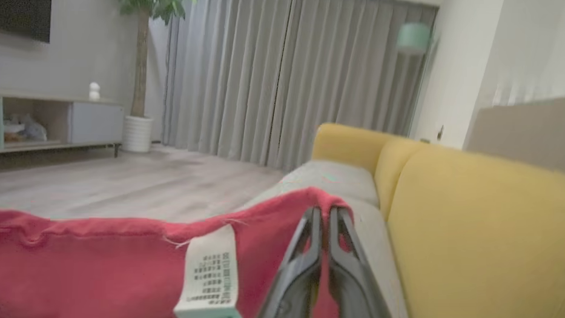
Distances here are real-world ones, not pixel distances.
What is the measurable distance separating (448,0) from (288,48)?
5.729 feet

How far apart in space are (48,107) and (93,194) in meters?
1.046

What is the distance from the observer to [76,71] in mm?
2879

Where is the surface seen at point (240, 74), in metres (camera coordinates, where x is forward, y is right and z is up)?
(3.848, -0.491, 1.009)

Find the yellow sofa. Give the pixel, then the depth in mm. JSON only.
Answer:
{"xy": [540, 265], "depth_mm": 296}

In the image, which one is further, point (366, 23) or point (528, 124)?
point (366, 23)

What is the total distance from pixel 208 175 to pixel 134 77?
4.798 feet

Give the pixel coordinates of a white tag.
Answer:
(210,289)

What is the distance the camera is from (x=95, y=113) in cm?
269.5

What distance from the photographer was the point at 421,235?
737 mm

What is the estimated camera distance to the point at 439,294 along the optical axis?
50.3 cm

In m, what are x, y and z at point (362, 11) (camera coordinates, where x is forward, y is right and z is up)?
(3.457, 0.906, 1.654)

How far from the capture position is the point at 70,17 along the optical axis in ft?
9.018

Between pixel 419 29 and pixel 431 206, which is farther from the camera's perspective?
pixel 419 29

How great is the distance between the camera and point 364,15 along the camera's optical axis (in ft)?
11.334

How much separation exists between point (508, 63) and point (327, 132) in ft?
5.152

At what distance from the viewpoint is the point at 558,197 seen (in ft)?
1.099

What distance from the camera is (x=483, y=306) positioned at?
1.172 ft

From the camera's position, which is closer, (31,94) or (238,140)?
(31,94)
